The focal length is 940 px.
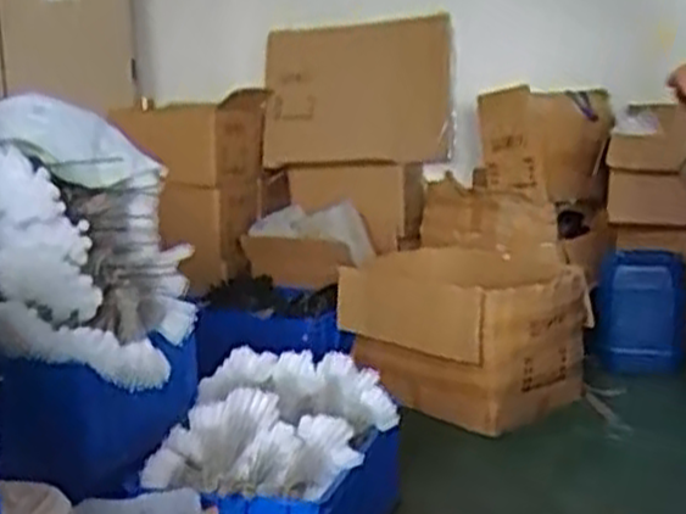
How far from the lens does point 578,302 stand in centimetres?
244.7

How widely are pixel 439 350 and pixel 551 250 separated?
445mm

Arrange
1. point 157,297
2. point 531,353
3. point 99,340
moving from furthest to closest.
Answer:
point 531,353
point 157,297
point 99,340

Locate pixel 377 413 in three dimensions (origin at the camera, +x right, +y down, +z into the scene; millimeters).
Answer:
(72, 331, 1993)

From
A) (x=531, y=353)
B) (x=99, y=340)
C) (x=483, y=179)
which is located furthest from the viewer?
(x=483, y=179)

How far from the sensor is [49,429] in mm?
1702

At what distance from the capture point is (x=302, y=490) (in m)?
1.81

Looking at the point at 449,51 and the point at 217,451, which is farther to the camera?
the point at 449,51

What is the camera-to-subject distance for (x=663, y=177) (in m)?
2.83

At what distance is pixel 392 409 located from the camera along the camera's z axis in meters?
2.00

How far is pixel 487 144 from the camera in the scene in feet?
8.77

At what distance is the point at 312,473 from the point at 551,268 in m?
1.12

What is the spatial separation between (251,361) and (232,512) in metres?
0.35

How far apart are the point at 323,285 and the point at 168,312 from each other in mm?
1037

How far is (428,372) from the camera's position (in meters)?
2.65

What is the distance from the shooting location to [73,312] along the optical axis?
172.6 centimetres

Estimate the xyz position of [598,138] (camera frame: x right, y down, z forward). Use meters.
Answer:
(0.751, -0.348, 2.749)

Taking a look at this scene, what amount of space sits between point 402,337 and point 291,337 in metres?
0.32

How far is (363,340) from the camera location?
2785 millimetres

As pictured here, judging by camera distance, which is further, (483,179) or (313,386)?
(483,179)

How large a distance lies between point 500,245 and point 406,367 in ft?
1.54

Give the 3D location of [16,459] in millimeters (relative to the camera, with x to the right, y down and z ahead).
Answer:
(-569, 353, 1660)

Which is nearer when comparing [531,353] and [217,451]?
[217,451]
